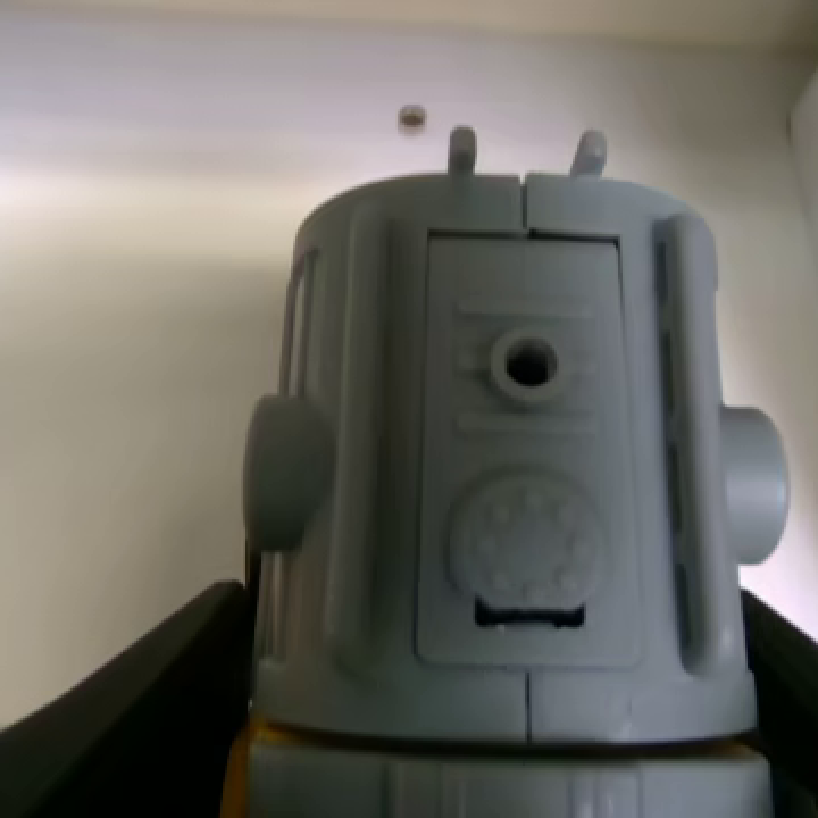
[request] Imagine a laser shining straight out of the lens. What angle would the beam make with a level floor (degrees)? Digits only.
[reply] 65
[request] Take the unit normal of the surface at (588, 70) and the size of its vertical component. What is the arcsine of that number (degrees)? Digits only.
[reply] 90
